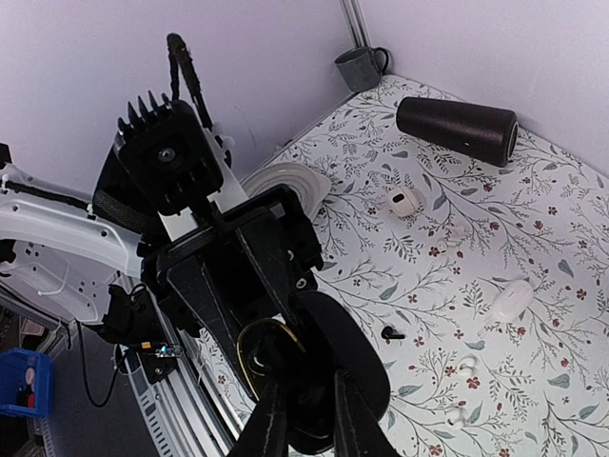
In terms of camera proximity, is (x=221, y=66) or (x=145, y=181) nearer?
(x=145, y=181)

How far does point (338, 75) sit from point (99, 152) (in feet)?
1.888

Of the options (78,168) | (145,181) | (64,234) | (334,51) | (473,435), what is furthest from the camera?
(334,51)

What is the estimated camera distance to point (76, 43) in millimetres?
388

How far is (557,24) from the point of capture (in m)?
0.309

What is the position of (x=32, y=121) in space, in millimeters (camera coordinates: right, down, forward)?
(-478, -184, 407)

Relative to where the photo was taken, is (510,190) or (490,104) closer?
(510,190)

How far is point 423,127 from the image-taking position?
1.718 ft

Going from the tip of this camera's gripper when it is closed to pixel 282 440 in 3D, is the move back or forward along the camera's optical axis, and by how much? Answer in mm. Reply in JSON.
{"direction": "back", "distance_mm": 31}

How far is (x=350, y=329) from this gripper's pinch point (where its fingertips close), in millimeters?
25

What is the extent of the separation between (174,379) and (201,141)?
1.616ft

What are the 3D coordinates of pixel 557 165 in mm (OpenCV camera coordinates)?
(440, -108, 443)

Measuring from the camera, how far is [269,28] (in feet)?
1.902

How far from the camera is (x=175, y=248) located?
167mm

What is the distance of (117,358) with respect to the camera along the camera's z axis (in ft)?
1.769

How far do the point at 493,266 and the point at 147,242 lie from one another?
1.416 ft

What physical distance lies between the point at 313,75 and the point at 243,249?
0.670 metres

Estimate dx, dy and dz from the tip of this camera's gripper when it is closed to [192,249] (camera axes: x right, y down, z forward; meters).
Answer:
(-0.059, -0.041, 0.065)

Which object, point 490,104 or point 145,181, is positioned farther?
point 490,104

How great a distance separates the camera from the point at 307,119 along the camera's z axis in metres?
0.773

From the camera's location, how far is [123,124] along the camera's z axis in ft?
0.351

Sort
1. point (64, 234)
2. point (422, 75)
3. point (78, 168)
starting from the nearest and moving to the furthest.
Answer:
point (64, 234) < point (78, 168) < point (422, 75)

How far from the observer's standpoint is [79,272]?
0.375m

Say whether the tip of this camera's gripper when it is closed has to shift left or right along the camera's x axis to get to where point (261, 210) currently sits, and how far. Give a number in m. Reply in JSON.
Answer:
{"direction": "left", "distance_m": 0.024}

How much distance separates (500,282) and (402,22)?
0.539 m

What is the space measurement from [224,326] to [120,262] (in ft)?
0.614

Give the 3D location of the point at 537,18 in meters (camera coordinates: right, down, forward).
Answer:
(0.349, -0.314, 0.331)
